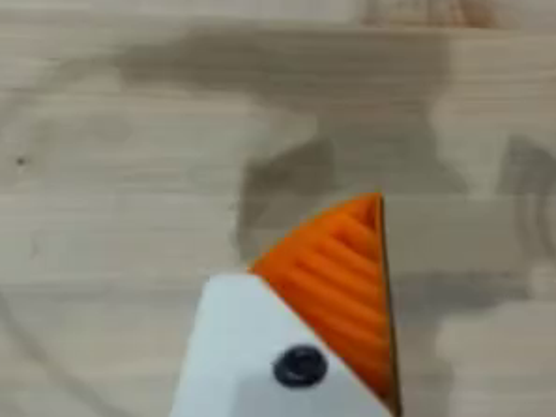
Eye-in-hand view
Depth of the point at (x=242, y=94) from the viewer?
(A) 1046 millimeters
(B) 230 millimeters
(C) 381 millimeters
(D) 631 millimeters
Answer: C
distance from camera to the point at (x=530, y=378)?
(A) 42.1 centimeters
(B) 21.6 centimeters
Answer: A
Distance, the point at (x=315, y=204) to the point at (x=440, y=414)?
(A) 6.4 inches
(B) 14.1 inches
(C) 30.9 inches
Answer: A
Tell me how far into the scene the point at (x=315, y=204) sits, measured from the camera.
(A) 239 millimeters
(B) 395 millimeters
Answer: B
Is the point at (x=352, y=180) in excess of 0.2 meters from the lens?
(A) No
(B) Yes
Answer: B
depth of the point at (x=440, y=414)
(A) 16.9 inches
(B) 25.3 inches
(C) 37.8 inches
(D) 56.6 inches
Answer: A
